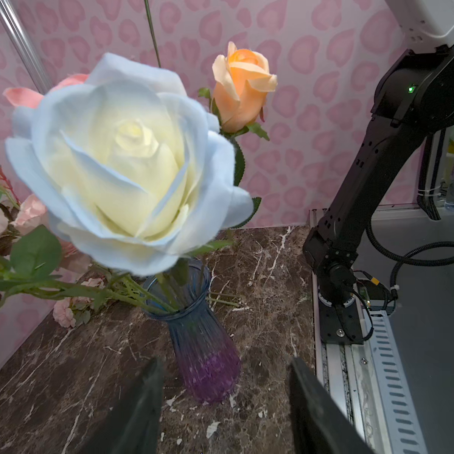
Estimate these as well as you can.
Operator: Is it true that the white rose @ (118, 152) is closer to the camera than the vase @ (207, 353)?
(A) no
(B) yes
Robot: (B)
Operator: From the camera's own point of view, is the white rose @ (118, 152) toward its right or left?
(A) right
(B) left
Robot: (B)
